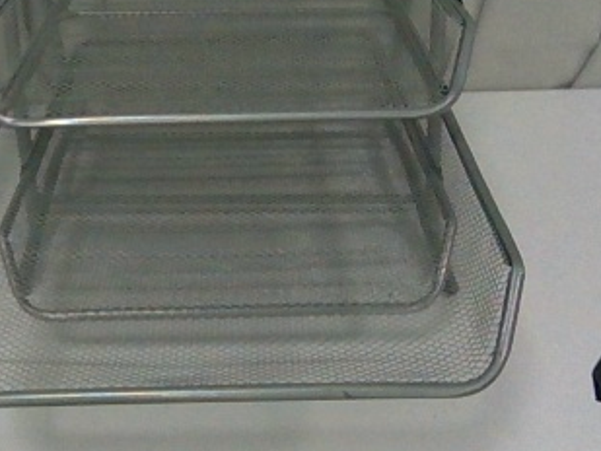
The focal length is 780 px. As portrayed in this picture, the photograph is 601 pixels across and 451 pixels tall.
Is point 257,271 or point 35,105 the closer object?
point 35,105

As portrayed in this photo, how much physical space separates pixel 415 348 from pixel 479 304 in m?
0.03

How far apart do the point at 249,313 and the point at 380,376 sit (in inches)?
7.05

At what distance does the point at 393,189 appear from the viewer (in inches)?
24.46

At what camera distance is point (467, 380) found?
325 millimetres

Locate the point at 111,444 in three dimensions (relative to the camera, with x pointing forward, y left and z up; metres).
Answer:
(0.413, 0.101, -0.117)

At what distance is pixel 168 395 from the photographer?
32.0cm

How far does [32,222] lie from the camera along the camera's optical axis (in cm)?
51.2

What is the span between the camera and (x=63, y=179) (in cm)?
61.8

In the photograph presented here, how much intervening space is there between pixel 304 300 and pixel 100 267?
0.470 ft

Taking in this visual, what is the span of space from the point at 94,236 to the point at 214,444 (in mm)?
207

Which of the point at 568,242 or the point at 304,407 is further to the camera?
the point at 568,242

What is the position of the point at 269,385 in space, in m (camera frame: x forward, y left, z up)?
(0.322, 0.013, -0.065)

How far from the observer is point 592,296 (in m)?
0.53

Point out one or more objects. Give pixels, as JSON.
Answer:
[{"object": "silver wire-mesh rack", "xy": [230, 160]}]

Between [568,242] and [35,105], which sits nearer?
[35,105]

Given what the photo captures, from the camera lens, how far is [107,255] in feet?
1.78

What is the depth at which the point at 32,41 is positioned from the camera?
0.49 metres
